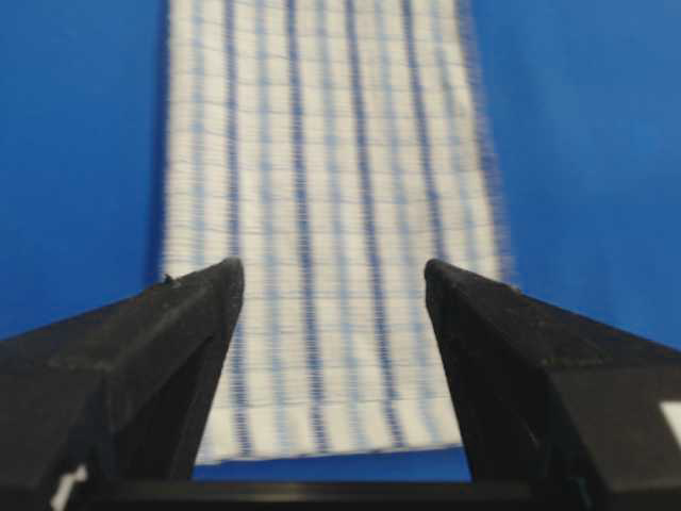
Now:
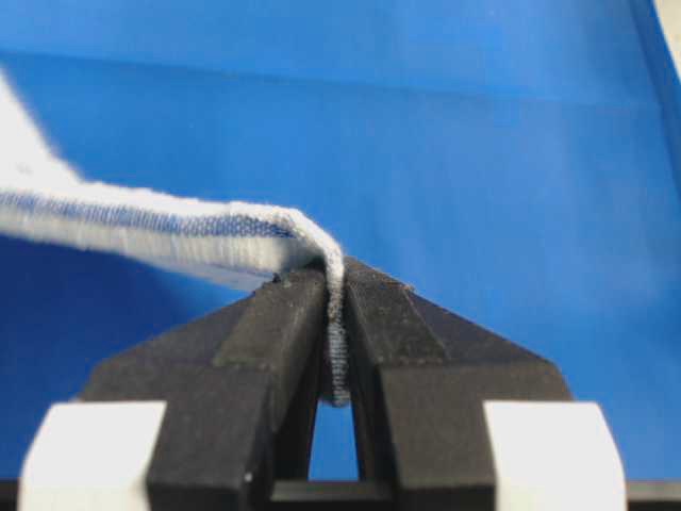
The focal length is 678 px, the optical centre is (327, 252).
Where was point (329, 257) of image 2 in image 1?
moved
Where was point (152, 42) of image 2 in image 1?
out of view
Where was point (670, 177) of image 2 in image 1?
out of view
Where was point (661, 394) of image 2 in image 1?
out of view
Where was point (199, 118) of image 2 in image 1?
out of view
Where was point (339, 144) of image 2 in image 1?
out of view
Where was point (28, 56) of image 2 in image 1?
out of view
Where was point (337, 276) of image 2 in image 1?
moved
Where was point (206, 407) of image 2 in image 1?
on the gripper
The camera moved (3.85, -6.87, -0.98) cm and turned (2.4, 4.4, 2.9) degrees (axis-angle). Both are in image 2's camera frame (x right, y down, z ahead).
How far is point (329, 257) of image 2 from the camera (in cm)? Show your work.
Match in image 1: it moved, so can't triangulate
Depth by eye ≈ 14.0 cm
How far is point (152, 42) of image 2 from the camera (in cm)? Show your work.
Match in image 1: out of view, so can't triangulate
Depth by eye ≈ 35.7 cm
